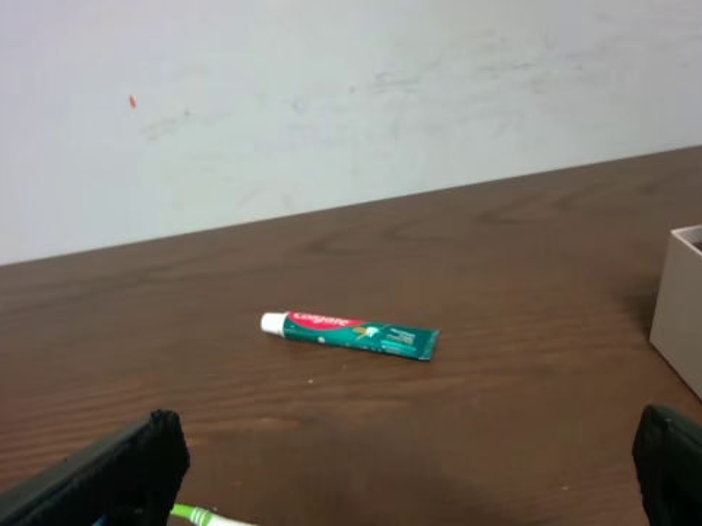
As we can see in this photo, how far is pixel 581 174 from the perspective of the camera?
1.928 feet

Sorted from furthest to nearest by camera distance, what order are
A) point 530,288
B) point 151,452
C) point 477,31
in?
point 477,31 → point 530,288 → point 151,452

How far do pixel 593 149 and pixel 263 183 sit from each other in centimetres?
43.1

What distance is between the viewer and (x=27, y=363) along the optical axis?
44.5 centimetres

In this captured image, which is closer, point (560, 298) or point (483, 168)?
point (560, 298)

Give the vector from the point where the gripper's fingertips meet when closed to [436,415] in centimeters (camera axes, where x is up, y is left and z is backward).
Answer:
(-6.6, -4.8, -21.2)

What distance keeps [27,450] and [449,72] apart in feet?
1.731

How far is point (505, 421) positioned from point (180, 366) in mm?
260

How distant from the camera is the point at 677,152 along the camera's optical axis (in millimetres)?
602

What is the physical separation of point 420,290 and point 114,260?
1.260ft

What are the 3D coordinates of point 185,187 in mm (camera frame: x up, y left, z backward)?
(91, 199, -598)

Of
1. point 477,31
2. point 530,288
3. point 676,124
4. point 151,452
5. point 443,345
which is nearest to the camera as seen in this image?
point 151,452

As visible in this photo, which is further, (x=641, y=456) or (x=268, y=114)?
(x=268, y=114)

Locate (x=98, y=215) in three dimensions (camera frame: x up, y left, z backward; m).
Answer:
(0.058, 0.306, -0.610)

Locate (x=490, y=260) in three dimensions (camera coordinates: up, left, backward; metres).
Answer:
(0.002, -0.137, -0.453)

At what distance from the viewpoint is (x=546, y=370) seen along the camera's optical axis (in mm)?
321

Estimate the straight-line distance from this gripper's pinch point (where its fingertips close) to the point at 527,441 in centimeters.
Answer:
21.8

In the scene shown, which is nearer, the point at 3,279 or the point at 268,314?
the point at 268,314

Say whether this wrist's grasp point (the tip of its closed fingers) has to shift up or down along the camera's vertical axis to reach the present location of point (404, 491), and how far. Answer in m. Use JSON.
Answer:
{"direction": "down", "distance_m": 0.095}

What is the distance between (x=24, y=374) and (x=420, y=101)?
0.479 metres

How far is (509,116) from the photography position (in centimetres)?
57.4

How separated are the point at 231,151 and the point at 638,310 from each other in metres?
0.463

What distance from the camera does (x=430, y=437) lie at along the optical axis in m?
0.293

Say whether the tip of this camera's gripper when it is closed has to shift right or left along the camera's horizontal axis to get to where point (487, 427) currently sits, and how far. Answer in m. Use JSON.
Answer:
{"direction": "right", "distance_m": 0.077}

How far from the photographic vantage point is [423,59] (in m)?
0.537

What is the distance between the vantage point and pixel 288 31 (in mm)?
519

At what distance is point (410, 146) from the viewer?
58.8 cm
